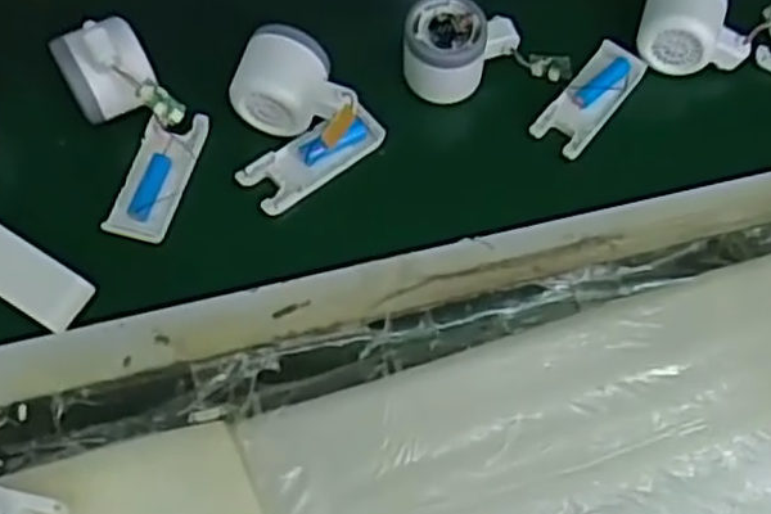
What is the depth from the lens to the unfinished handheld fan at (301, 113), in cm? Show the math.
Opposite edges: (250, 37), (350, 168)
True span across the view ≈ 11.5 cm
Span in pixels = √((350 − 250)² + (168 − 37)²) = 165 px
Focal length ≈ 860 px
Depth = focal length × true span / span in pixels = 860 × 11.5 / 165 = 59.9 cm
